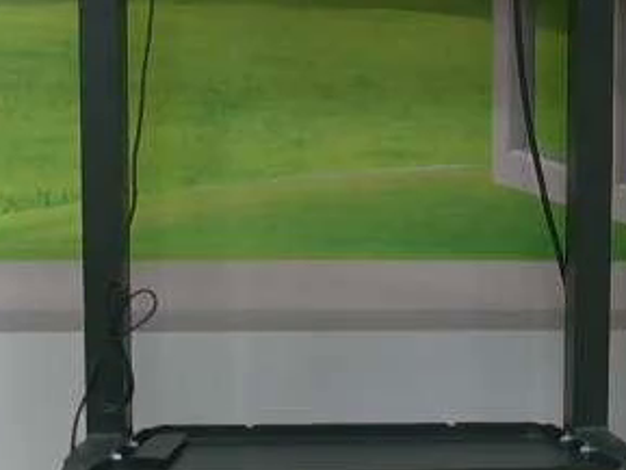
| camera depth of the spot at pixel (x=388, y=202) (metres) | 1.030 |
| the spot at pixel (x=61, y=425) distance from viewpoint (metres) | 1.037 |
| estimated depth of the spot at pixel (x=564, y=204) (metres) | 1.018 |
| camera range to the spot at pixel (x=442, y=245) (metres) | 1.024 |
